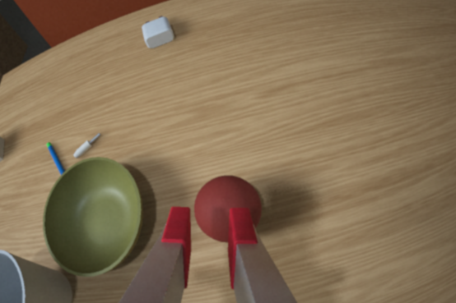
The distance from the fingertips to the charger at column 157, row 32 is 311 mm.
The gripper, to aim squarely at the point at column 328, row 30, must move in the image up.
In camera coordinates, the cup at column 7, row 296 has a depth of 201 mm.
With the gripper as reference, the pen at column 55, row 158 sits to the left.
The cup at column 7, row 296 is positioned to the gripper's left.
Viewed through the wrist-mounted camera, the cup at column 7, row 296 is displaced vertically from the gripper's boresight by 128 mm down.
